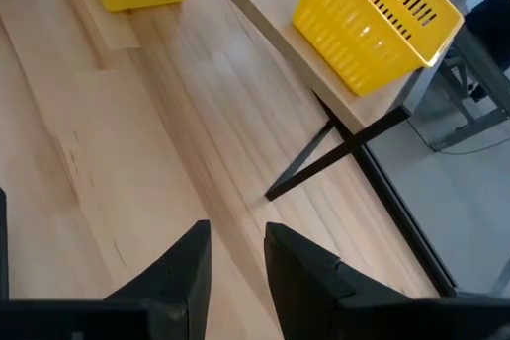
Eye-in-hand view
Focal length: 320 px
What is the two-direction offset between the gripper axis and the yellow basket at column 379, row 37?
4.3 inches right / 2.7 inches up
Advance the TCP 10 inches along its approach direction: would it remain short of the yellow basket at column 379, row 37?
No
